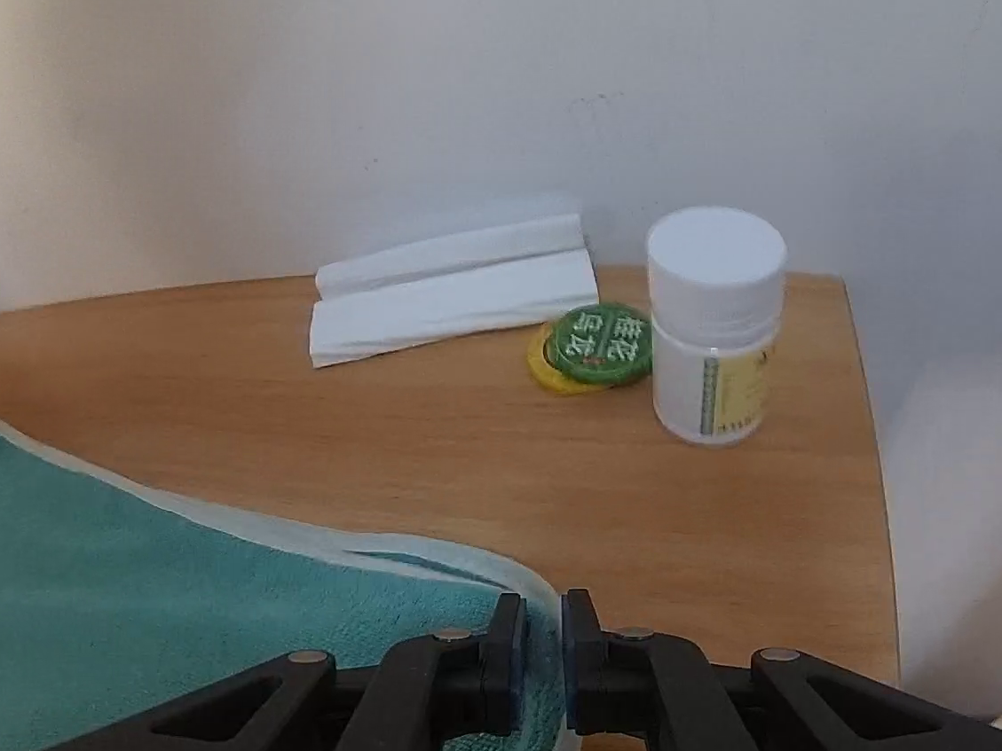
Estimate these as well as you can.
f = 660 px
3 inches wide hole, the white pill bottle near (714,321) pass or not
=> yes
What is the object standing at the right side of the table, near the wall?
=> It is a white bottle with a white cap and a partly yellow label.
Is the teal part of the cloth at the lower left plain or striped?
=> Plain
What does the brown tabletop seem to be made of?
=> It seems to be made of wood or a wood-look laminate.
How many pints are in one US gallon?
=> Eight pints
